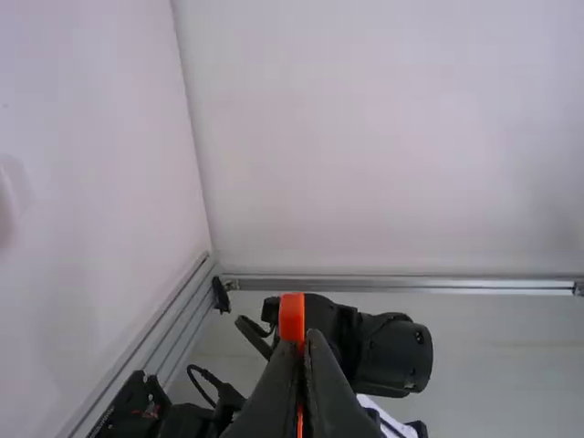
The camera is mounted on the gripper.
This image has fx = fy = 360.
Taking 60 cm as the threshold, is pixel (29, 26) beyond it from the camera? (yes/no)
no

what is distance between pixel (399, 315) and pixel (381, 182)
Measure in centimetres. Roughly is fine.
63 cm

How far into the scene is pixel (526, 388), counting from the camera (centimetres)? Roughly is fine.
103 cm

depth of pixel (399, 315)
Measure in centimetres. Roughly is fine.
31 cm

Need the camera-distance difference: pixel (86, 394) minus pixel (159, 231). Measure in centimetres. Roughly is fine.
-21 cm

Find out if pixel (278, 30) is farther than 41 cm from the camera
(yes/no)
yes

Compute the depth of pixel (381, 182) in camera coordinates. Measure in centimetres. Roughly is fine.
90 cm

